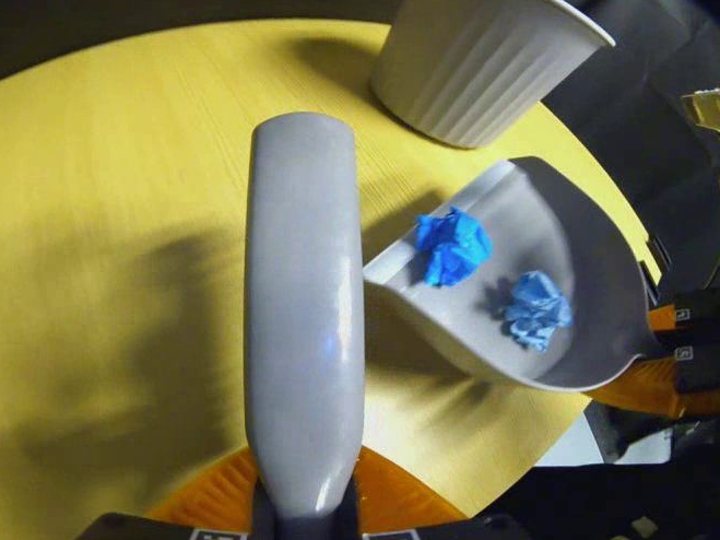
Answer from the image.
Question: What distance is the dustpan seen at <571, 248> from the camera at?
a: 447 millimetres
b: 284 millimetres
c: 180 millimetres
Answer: b

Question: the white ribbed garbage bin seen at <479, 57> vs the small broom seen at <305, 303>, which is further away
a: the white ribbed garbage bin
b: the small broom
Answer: a

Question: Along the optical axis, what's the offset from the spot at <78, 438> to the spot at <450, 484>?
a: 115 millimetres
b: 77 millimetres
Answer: b

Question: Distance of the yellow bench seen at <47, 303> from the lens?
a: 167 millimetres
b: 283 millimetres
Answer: a

